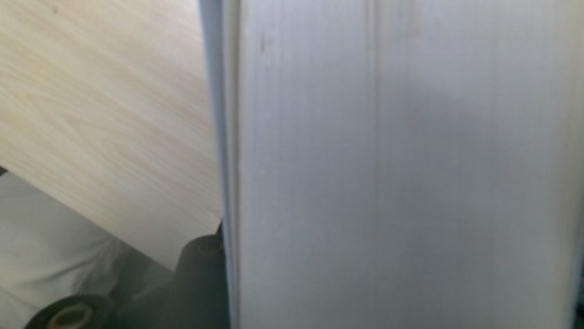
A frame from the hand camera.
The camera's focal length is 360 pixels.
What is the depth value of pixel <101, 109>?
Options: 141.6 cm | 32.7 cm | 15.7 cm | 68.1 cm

32.7 cm

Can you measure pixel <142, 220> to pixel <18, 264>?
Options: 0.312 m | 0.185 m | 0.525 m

0.185 m

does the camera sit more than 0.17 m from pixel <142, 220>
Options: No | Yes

Yes

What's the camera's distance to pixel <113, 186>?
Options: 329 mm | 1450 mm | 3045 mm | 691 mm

329 mm

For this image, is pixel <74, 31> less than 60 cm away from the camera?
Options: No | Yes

Yes

